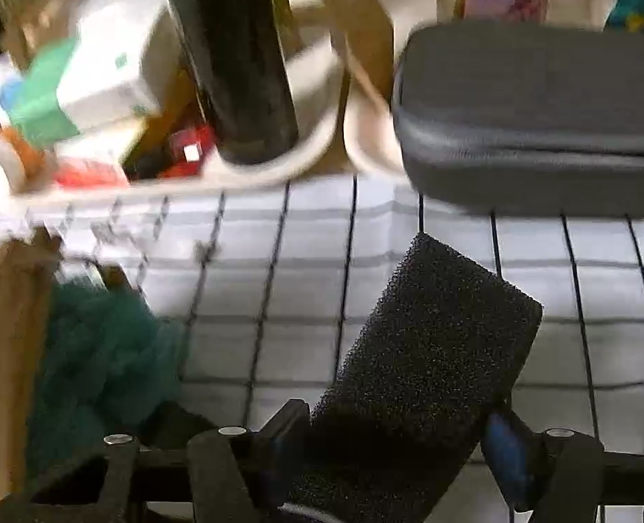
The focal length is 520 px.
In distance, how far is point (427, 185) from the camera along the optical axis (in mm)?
296

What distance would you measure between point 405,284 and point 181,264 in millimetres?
238

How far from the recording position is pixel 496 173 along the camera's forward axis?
0.271 metres

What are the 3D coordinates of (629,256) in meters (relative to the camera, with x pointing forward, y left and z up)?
(0.285, -0.190, 0.005)

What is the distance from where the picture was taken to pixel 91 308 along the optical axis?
217mm

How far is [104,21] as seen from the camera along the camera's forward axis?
40.8 cm

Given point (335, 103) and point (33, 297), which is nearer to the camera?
point (33, 297)

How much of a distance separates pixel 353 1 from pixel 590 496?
346 mm

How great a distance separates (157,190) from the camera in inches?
14.92

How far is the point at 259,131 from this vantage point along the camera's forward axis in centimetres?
36.1

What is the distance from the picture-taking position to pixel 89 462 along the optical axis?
7.8cm

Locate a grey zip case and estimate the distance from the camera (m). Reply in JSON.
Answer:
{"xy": [556, 109], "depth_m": 0.258}

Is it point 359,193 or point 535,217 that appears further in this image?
point 359,193

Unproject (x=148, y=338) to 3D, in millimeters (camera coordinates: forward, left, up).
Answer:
(234, 83, -35)

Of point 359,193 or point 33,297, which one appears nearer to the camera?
point 33,297

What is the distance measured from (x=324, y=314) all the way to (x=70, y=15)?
414mm

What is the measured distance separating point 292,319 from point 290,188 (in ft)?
0.346

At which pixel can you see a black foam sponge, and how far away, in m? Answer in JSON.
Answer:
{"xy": [431, 359], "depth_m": 0.122}

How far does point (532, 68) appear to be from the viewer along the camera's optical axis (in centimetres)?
28.7

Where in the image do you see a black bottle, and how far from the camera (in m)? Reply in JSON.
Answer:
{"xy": [222, 12], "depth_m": 0.283}
